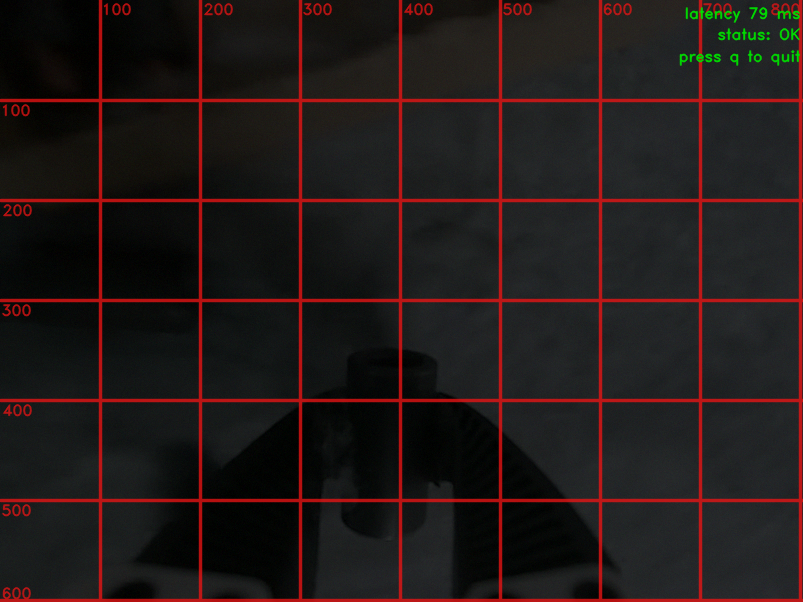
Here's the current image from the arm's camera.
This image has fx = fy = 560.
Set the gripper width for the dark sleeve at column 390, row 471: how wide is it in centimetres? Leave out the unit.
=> 1.6
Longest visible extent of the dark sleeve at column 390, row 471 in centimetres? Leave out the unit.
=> 3.9
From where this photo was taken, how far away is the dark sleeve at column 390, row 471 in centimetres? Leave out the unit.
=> 11.2
